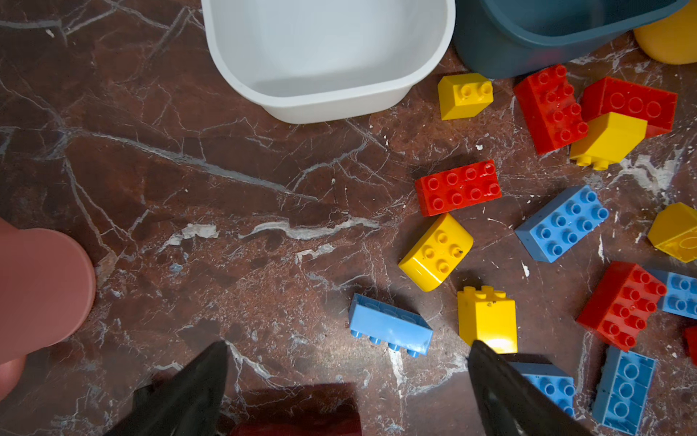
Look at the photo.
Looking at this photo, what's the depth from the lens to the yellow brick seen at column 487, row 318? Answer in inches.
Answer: Depth: 7.6 inches.
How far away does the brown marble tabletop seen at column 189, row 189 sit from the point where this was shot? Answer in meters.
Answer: About 0.220 meters.
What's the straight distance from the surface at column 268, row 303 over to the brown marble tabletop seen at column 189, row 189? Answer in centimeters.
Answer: The distance is about 11.9 centimeters.
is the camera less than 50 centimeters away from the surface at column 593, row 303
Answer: yes
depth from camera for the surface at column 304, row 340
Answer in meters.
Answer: The depth is 0.219 meters.
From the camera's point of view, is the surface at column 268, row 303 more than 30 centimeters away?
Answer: no
